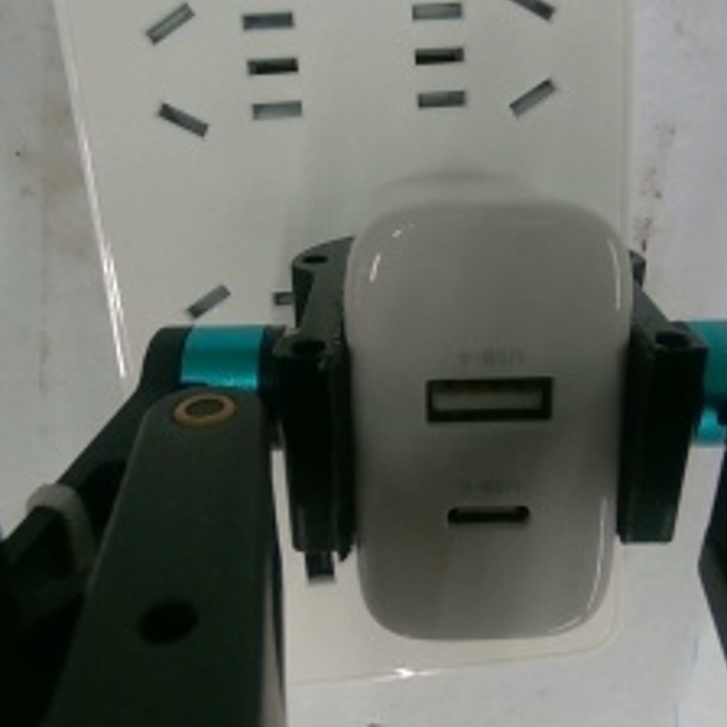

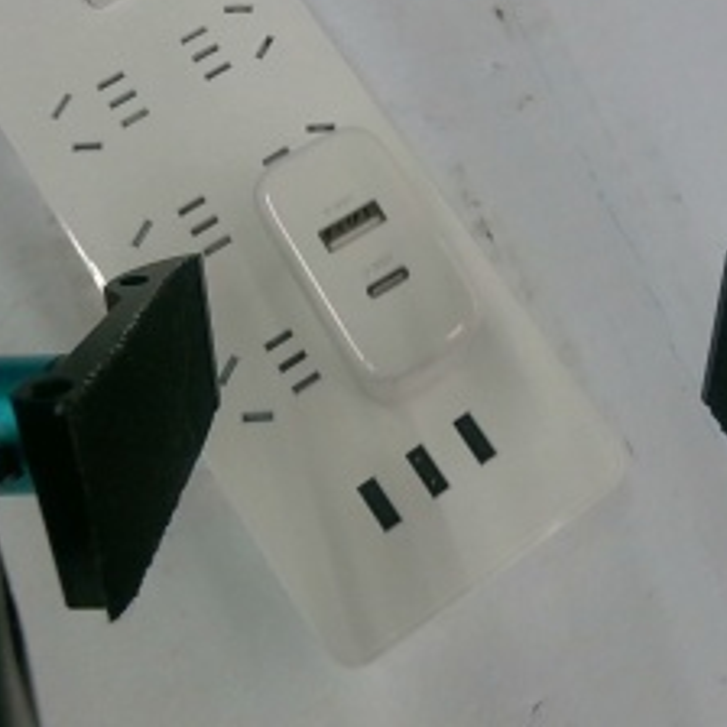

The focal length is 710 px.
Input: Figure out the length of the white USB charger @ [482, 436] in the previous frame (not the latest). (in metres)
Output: Roughly 0.054 metres at its longest.
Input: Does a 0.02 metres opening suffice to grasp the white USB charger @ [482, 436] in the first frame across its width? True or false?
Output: False
